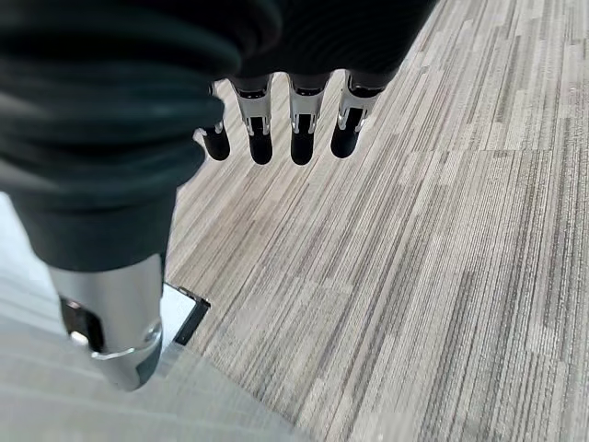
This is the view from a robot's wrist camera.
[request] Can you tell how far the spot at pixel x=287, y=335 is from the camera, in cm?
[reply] roughly 66.3 cm
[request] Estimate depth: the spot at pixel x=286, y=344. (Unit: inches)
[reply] roughly 25.7 in
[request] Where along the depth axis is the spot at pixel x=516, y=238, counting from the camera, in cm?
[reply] roughly 56.8 cm
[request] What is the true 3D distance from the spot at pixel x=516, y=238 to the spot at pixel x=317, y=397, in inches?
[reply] roughly 19.6 in
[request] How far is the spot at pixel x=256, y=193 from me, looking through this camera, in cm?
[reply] roughly 104.6 cm
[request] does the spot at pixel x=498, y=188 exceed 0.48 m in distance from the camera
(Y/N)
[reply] Y
